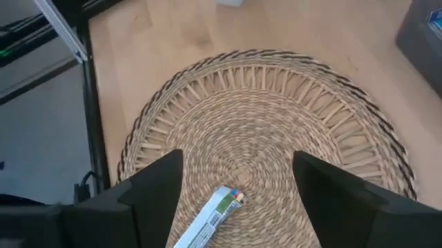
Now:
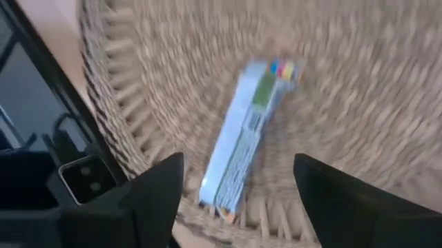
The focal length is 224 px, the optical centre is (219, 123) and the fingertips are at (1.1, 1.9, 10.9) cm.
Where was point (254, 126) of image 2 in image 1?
[213, 223]
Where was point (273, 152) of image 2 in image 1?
[221, 242]
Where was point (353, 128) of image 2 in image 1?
[268, 240]
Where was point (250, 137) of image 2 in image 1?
[209, 229]
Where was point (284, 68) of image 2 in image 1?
[239, 195]
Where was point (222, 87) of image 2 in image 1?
[203, 193]
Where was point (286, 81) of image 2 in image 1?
[237, 202]
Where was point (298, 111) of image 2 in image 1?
[240, 221]
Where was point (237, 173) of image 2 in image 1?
out of view
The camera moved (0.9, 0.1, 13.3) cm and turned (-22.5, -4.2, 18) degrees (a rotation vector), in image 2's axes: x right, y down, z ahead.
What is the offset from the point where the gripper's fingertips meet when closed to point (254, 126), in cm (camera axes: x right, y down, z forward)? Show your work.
In image 1: (213, 223)
Lens distortion: small, but there's too little parallax to triangulate reliably
Estimated depth: about 15.5 cm
Right of the camera = (x - centre x) * depth / focal length = (254 - 219) * 15.5 / 224 = 2.4 cm
Down from the camera = (y - centre y) * depth / focal length = (126 - 123) * 15.5 / 224 = 0.2 cm
From the fingertips = (right, down, depth) - fingertips = (2.4, 0.2, 15.5) - (1.1, 1.9, 10.9) = (1.3, -1.7, 4.6) cm
Between the fingers? no
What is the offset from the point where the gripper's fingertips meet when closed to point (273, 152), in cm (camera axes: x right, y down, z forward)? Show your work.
In image 1: (221, 242)
Lens distortion: small, but there's too little parallax to triangulate reliably
Estimated depth: about 17.2 cm
Right of the camera = (x - centre x) * depth / focal length = (273 - 219) * 17.2 / 224 = 4.1 cm
Down from the camera = (y - centre y) * depth / focal length = (152 - 123) * 17.2 / 224 = 2.2 cm
From the fingertips = (right, down, depth) - fingertips = (4.1, 2.2, 17.2) - (1.1, 1.9, 10.9) = (3.0, 0.3, 6.3) cm
Between the fingers? no
